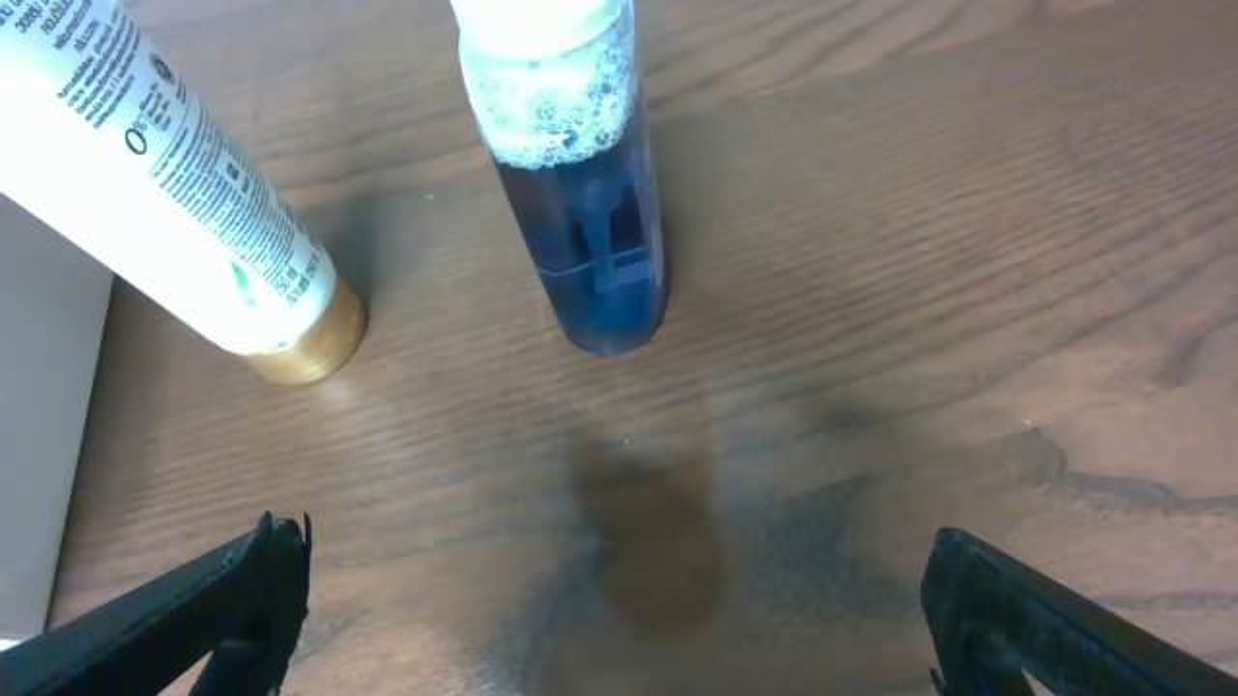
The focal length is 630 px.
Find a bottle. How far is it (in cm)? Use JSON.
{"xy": [126, 171], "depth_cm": 15.5}
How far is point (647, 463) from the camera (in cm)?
20.2
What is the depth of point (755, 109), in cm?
28.2
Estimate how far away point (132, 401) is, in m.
0.246
